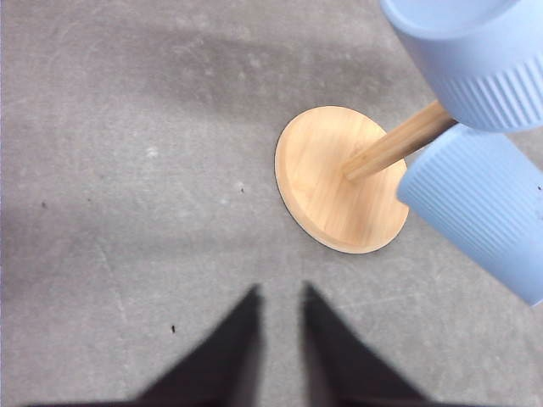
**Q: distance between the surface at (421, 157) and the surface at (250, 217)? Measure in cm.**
15.0 centimeters

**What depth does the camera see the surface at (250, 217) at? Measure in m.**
0.332 meters

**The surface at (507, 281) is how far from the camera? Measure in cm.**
24.8 centimeters

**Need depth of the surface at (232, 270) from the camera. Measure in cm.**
30.9 centimeters

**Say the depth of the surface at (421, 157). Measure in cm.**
24.8 centimeters

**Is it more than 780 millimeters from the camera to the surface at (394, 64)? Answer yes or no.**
No

